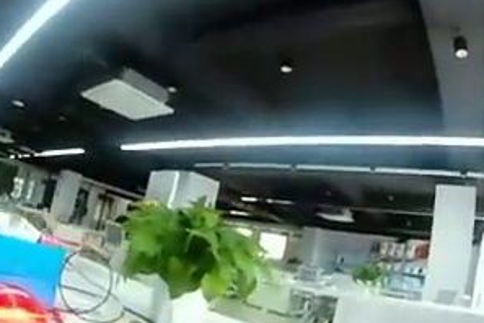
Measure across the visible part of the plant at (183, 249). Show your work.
Real span ≈ 30.6 cm
Edges: (128, 247), (263, 252)
Span in the image = sqrt((263 - 128)^2 + (252 - 247)^2) = 135 px
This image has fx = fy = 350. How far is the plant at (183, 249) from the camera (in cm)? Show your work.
Distance from the camera = focal length * real span / span in the image = 350 * 30.6 / 135 = 79.3 cm
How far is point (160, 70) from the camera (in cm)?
361.7
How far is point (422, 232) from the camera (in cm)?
452.7
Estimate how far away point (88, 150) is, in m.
5.50
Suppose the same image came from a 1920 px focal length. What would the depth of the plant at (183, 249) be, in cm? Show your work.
Distance from the camera = focal length * real span / span in the image = 1920 * 30.6 / 135 = 435.2 cm
